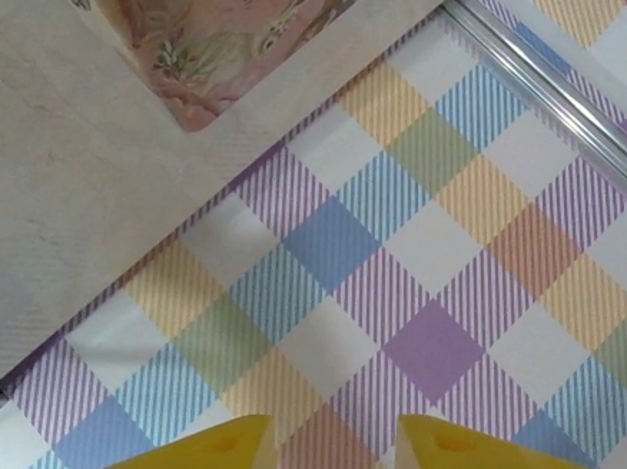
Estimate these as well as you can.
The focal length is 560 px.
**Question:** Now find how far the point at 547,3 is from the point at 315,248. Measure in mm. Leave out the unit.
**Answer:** 390

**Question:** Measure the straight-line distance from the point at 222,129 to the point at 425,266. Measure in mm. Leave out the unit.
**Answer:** 310

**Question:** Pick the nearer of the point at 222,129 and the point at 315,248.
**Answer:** point at 222,129

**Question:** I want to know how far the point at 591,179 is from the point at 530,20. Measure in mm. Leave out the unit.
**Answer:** 214

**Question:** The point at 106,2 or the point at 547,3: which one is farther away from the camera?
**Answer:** point at 547,3

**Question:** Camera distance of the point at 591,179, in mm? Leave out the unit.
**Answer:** 704

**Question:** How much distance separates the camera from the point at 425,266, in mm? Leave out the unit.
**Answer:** 685

